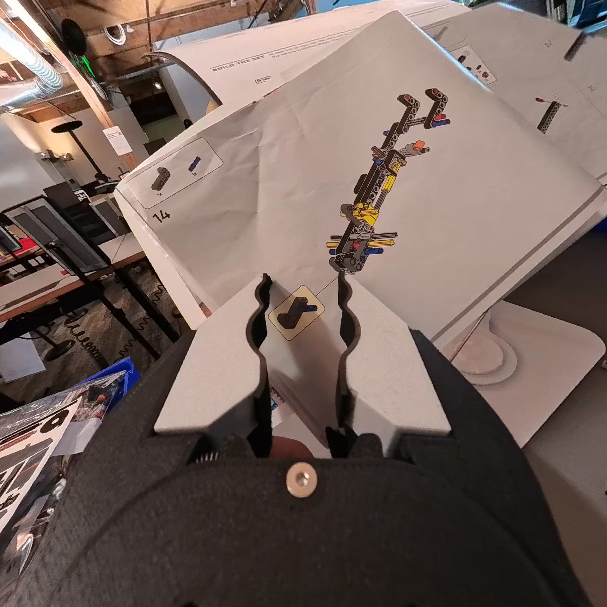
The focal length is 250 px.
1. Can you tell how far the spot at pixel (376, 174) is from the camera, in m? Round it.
That's 0.16 meters.
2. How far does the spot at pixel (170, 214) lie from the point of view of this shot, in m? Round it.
Somewhere near 0.15 meters.
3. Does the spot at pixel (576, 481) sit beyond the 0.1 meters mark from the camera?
Yes.
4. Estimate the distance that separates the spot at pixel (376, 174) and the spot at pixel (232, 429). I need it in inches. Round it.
About 6 inches, straight-line.
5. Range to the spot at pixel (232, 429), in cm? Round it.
7 centimeters or so.
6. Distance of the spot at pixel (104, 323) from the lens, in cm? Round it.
Around 261 centimeters.
